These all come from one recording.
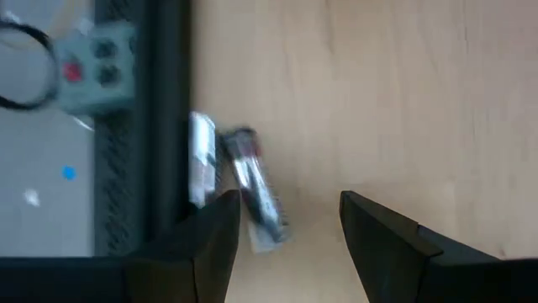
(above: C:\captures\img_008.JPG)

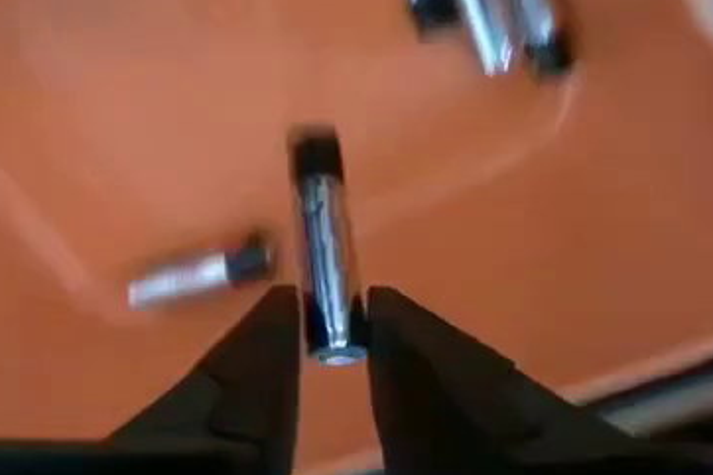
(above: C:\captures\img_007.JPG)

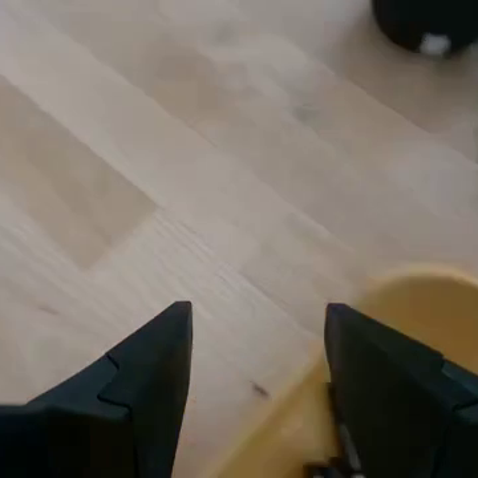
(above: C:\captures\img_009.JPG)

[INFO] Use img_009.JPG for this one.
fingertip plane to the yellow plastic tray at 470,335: 1.6 cm.
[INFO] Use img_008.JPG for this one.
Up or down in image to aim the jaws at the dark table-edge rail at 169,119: Up.
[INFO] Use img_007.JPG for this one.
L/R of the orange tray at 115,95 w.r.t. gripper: Left.
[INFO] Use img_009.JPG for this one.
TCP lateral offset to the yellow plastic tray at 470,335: 6.6 cm right.
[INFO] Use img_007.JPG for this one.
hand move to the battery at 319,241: 0.3 cm left, 1.1 cm up, 0.2 cm forward.
